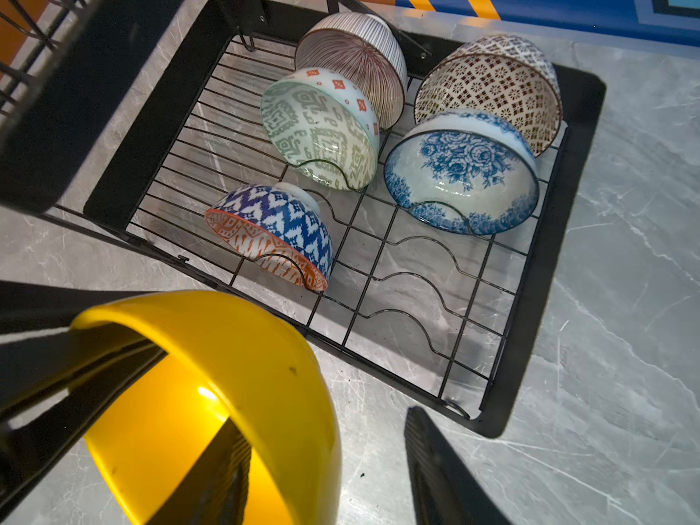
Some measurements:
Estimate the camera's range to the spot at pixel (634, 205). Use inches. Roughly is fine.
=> 12 inches.
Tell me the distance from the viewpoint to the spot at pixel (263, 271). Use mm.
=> 318 millimeters.
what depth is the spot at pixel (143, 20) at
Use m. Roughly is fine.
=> Roughly 0.08 meters from the viewpoint.
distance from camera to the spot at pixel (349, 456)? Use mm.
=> The depth is 273 millimeters.
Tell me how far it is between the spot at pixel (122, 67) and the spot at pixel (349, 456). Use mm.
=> I get 298 millimeters.
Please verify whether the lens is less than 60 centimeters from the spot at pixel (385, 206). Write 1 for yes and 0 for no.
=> 1
